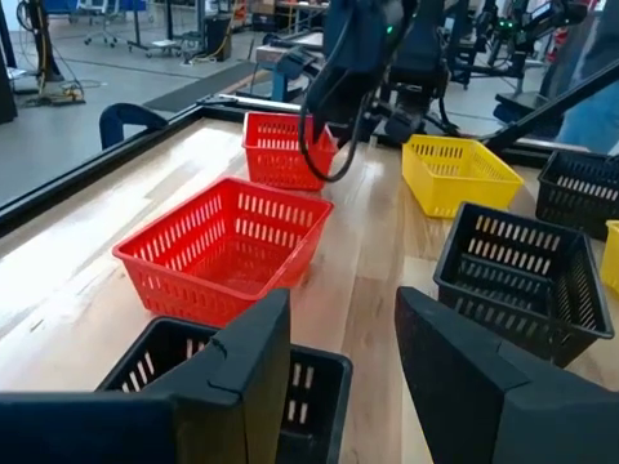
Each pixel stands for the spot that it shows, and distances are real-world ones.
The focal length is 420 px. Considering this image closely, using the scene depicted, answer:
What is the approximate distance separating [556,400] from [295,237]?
343 mm

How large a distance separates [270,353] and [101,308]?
11.31 inches

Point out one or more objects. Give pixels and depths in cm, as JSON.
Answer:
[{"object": "black basket", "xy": [311, 405], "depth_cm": 23.1}]

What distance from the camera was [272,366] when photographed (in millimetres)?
76

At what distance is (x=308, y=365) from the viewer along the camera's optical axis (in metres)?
0.224

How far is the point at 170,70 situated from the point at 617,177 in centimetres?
459.6

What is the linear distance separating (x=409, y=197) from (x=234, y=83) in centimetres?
392.1

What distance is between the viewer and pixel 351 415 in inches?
10.02

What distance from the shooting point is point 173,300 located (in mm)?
297

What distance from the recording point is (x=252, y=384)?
0.203 feet

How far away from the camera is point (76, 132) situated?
3.170m

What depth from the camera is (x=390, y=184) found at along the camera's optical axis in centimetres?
57.0

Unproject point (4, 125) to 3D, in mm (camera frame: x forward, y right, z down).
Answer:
(3197, -2347, -818)

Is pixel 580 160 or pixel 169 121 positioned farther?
pixel 169 121

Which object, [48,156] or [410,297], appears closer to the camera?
[410,297]

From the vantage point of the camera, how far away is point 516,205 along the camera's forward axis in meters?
0.553

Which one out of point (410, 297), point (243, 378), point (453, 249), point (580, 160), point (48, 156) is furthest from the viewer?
point (48, 156)

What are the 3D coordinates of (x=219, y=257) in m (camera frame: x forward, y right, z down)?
(0.389, -0.083, 0.024)
